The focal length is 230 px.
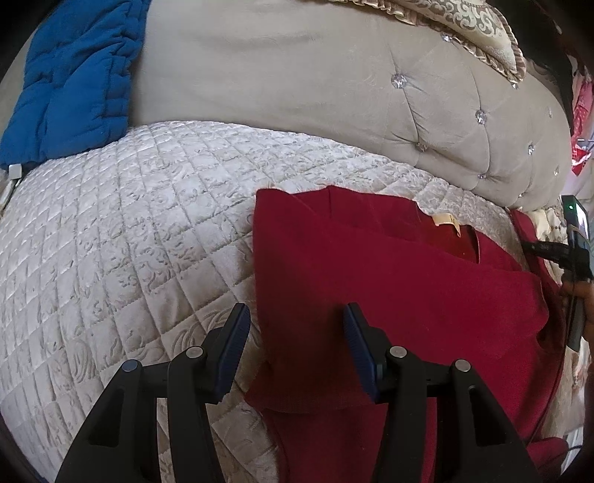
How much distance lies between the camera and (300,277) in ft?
0.450

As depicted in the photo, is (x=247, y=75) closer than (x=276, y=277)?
No

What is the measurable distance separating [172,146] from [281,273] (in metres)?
0.251

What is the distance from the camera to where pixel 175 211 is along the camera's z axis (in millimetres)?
192

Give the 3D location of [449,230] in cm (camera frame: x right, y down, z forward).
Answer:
(18.1, -2.3, 22.6)

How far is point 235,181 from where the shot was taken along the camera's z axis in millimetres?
228

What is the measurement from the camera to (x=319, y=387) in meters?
0.108

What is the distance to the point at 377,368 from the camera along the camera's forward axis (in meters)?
0.068

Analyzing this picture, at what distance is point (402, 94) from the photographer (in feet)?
0.837

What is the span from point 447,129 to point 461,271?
0.830 feet

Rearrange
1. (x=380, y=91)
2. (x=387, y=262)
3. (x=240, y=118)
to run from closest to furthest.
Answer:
1. (x=387, y=262)
2. (x=380, y=91)
3. (x=240, y=118)

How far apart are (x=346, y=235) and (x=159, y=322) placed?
0.149m

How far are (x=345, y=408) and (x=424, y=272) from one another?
11.5 cm

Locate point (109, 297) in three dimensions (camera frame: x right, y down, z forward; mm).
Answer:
(-148, 38, 132)

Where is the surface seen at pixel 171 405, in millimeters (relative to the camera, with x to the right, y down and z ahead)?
(-37, 46, 48)

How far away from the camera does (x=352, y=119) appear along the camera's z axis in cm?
30.1

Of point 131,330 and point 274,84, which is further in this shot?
point 274,84

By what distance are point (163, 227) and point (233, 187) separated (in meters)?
0.082

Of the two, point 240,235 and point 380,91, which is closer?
point 240,235

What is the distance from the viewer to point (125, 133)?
0.274 m

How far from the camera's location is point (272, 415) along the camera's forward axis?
0.103 metres

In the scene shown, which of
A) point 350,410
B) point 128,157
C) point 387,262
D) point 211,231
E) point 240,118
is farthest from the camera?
point 240,118

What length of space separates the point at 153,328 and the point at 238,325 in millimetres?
84
